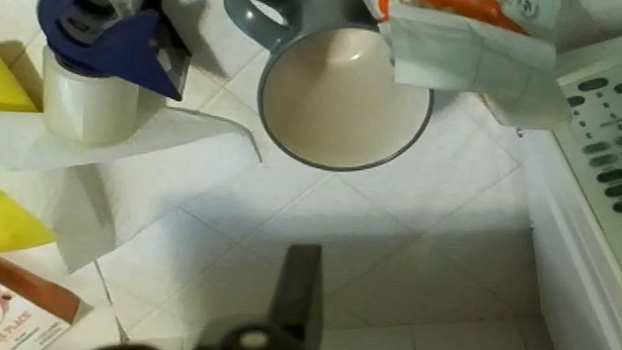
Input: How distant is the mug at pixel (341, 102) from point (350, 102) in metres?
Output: 0.006 m
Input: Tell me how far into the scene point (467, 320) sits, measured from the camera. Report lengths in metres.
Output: 0.679 m
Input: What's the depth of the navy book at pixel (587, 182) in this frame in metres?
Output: The camera can't see the navy book from here.
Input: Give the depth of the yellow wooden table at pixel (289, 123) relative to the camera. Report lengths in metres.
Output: There isn't a yellow wooden table in this view.
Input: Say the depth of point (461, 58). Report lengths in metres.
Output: 0.298 m
